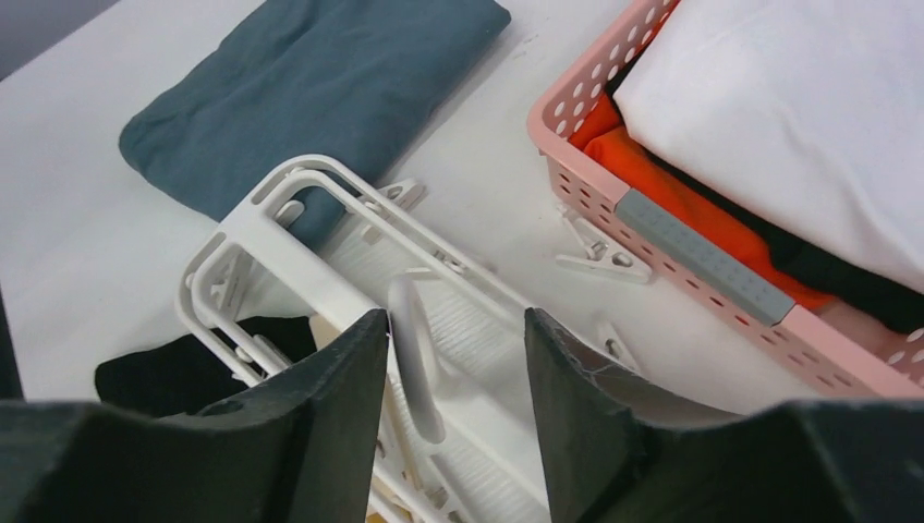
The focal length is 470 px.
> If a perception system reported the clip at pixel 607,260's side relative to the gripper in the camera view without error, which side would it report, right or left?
right
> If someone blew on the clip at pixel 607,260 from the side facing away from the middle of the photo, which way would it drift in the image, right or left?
left
